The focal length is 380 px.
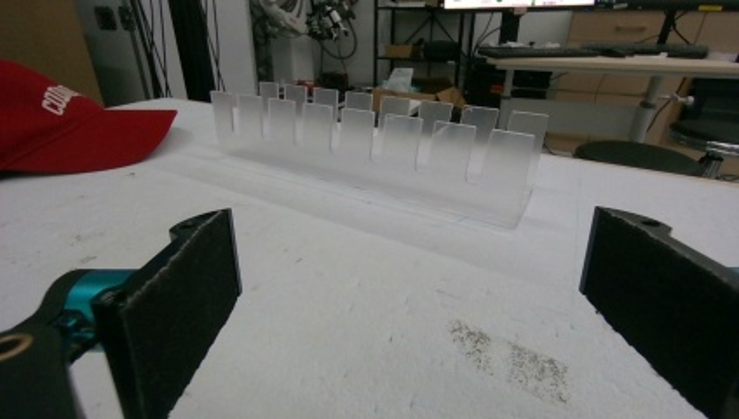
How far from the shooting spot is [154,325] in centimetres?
6.2

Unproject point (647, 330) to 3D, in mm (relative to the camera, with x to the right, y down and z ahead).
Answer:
(56, 25, 76)

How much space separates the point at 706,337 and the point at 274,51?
3.39m

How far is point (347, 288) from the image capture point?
204mm

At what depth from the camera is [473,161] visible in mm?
255

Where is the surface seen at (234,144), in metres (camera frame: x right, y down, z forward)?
(-0.136, -0.066, 0.383)

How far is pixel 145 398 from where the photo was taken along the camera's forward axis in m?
0.06

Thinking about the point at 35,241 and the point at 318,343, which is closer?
the point at 318,343

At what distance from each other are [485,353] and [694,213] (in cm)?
23.5

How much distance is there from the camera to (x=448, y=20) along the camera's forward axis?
2950 millimetres

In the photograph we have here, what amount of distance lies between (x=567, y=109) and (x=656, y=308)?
1.88 m

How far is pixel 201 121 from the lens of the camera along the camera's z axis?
1.702 feet

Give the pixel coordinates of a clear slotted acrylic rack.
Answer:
(375,138)

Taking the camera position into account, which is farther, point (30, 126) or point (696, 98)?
point (696, 98)

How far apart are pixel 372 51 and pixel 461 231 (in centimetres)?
341.0

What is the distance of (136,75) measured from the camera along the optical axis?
1.98 meters

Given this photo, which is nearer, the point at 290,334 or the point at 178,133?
the point at 290,334

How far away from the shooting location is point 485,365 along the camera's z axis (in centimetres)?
16.0
